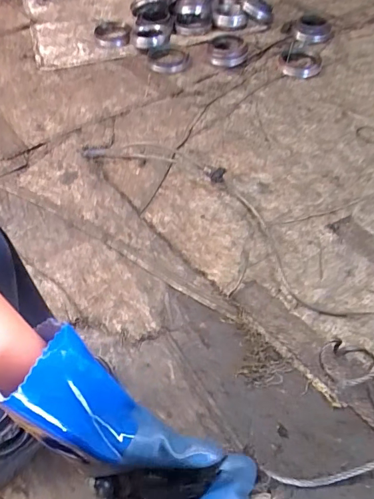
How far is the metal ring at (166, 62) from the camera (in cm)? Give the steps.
Edge pixels: (147, 60), (190, 60)
True size ~ 16.1 cm
Size in pixels = 190 - 147 = 43 px
Focal length ~ 400 px
Distance = focal length * true size / size in pixels = 400 * 16.1 / 43 = 149.8 cm
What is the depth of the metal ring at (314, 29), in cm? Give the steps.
Edge pixels: (292, 29), (331, 29)
True size ~ 15.3 cm
Size in pixels = 331 - 292 = 39 px
Distance = focal length * true size / size in pixels = 400 * 15.3 / 39 = 156.9 cm
